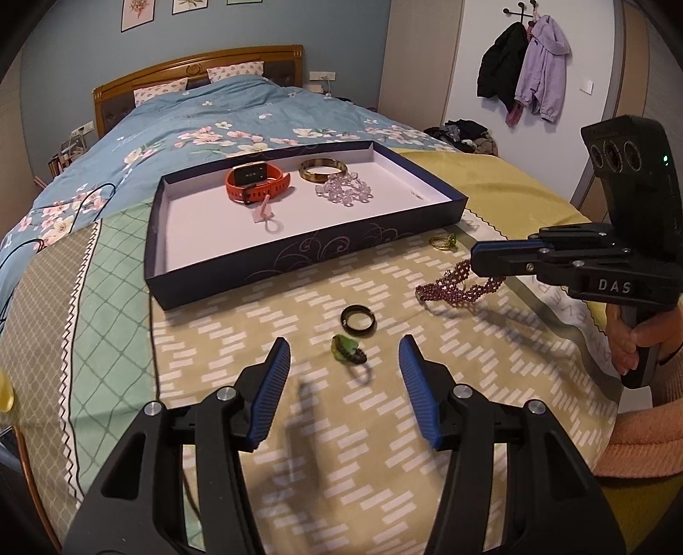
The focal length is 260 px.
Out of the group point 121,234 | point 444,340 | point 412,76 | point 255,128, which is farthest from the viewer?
point 412,76

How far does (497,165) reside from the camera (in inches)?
18.31

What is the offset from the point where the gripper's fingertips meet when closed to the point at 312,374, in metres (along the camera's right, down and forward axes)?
(-0.017, 0.020, 0.007)

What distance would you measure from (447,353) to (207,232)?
0.723 feet

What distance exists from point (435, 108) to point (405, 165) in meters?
2.00

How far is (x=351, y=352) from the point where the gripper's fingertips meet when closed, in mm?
14

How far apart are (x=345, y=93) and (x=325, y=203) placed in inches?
99.08

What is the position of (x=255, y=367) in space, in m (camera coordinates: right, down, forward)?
(-0.035, 0.036, 0.095)

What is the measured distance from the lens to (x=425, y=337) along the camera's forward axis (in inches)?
6.36

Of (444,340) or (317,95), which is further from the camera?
(317,95)

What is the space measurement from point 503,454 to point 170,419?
16.3 centimetres

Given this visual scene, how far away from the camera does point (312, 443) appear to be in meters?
0.11

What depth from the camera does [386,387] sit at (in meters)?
0.14

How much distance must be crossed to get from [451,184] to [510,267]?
24.7cm

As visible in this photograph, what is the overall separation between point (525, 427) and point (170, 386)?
167 mm

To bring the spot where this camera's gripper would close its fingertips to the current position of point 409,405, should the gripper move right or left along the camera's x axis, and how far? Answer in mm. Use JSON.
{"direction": "right", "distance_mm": 36}

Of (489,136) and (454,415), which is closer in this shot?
(454,415)

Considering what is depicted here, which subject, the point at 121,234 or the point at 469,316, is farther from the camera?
the point at 121,234

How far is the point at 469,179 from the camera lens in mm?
371

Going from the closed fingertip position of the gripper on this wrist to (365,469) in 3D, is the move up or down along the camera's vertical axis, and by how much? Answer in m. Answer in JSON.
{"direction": "down", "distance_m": 0.059}

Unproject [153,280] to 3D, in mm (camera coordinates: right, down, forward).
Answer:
(-120, 4, 133)

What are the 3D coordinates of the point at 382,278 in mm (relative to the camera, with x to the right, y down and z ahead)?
(28, 3, 196)

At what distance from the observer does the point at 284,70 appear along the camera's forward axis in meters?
1.63

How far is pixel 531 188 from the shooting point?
0.39 metres

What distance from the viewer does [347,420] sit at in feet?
0.39

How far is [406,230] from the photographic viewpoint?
8.99 inches

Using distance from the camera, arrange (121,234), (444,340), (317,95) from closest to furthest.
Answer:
(444,340) < (121,234) < (317,95)
